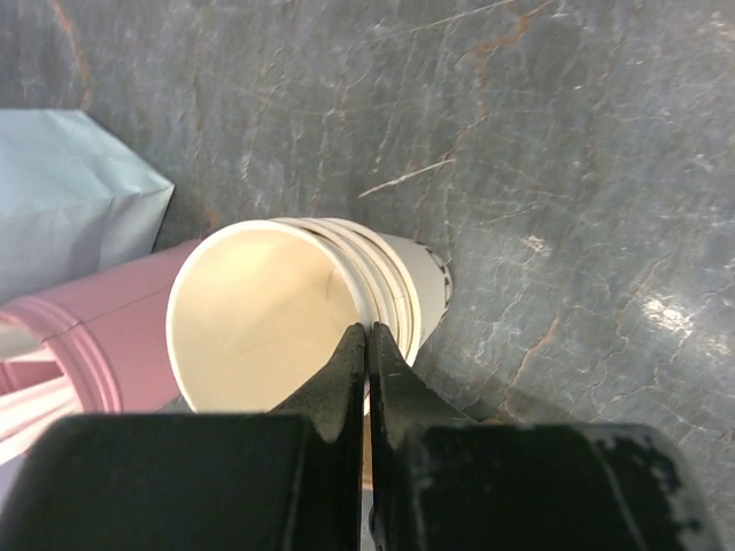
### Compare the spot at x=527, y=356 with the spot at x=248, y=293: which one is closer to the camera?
The spot at x=248, y=293.

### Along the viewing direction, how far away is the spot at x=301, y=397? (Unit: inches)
About 3.4 inches.

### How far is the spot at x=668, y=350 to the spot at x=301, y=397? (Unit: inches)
About 10.1 inches.

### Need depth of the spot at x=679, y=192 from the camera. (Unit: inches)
About 9.3 inches.

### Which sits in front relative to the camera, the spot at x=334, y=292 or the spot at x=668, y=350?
The spot at x=334, y=292.

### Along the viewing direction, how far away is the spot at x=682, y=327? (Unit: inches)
About 10.0 inches.

